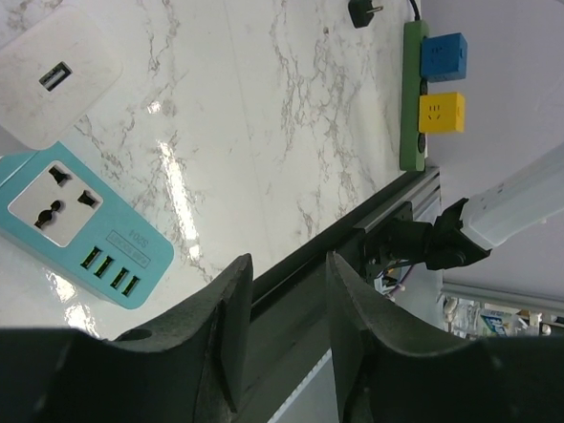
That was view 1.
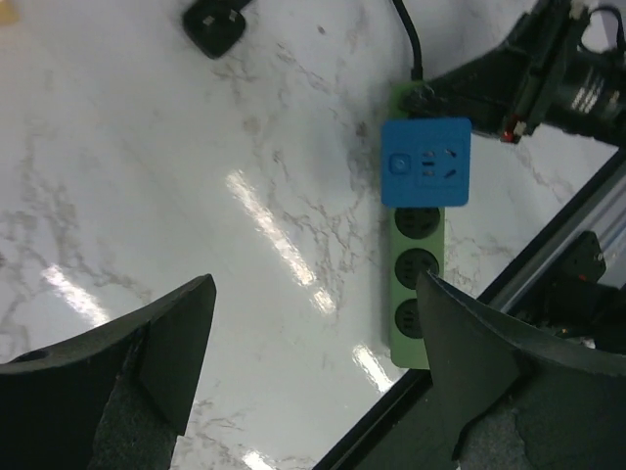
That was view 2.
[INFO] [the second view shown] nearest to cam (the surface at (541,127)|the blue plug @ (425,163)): blue plug @ (425,163)
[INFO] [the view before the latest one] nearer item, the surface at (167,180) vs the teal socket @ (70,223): teal socket @ (70,223)
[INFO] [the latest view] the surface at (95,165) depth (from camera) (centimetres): 25.1
